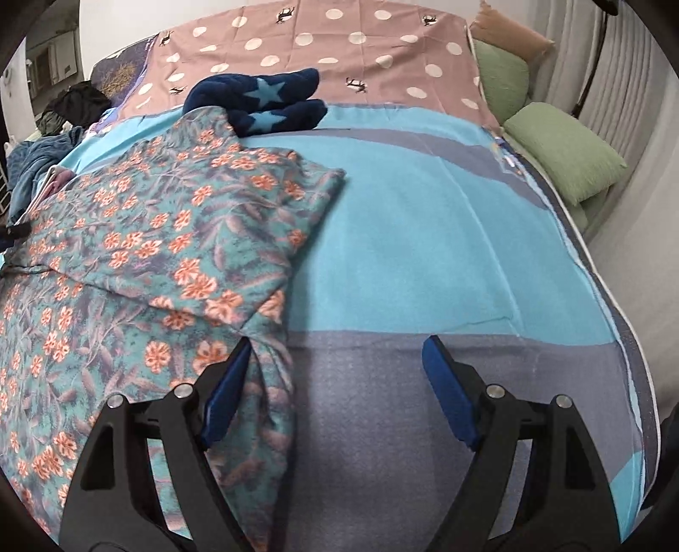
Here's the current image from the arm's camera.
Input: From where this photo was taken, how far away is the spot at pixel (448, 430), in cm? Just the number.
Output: 9.5
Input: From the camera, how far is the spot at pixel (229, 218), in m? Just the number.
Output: 0.143
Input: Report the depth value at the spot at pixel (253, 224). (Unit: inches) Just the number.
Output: 5.7
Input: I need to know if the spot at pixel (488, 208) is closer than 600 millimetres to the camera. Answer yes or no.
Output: yes
